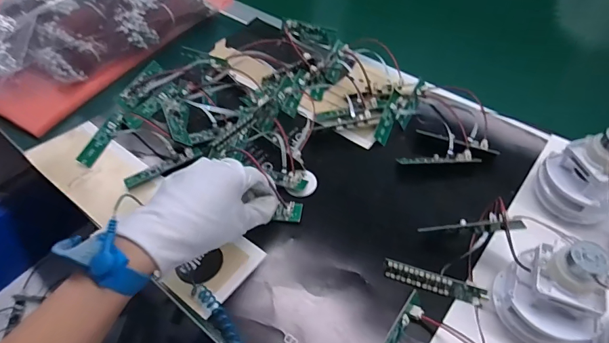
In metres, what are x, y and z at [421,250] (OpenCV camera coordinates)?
(0.105, 0.071, 0.355)

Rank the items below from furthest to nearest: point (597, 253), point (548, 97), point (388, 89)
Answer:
point (548, 97) > point (388, 89) > point (597, 253)

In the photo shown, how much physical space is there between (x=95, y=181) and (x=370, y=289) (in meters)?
0.31

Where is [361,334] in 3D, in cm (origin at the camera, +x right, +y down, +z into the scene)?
(4.5, 12.9, 31.2)

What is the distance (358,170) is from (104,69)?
36.3 cm

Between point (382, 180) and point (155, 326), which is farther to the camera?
point (155, 326)

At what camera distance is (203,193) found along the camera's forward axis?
12.46 inches

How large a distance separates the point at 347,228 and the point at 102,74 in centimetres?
38.7

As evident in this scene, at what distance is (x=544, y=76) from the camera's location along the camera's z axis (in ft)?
5.89

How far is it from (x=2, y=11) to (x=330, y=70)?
423 mm

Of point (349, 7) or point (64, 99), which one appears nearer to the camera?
point (64, 99)

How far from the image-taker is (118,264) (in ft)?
0.86

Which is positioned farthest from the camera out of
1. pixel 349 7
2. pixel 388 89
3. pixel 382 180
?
pixel 349 7

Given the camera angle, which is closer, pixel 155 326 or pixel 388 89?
pixel 388 89

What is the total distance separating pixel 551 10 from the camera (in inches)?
65.33

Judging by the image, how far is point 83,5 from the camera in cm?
53.0

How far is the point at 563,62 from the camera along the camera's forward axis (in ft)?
5.64

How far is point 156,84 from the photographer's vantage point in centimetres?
51.4

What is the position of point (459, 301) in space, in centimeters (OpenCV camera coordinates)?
(12.8, 10.7, 32.3)

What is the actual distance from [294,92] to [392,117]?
123 millimetres

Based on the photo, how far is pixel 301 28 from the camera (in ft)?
1.91

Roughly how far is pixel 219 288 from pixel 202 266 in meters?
0.03

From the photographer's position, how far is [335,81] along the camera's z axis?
0.52 m
